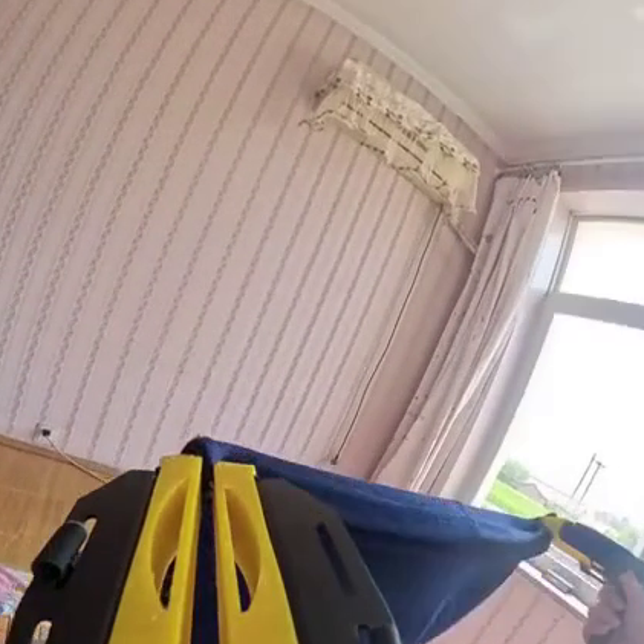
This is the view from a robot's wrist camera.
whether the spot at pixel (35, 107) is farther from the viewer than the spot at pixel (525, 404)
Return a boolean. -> False
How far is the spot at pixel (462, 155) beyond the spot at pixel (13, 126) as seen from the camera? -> 103cm.
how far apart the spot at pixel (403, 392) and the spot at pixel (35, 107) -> 253cm.
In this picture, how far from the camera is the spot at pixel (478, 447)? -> 246cm.
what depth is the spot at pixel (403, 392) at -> 273cm.
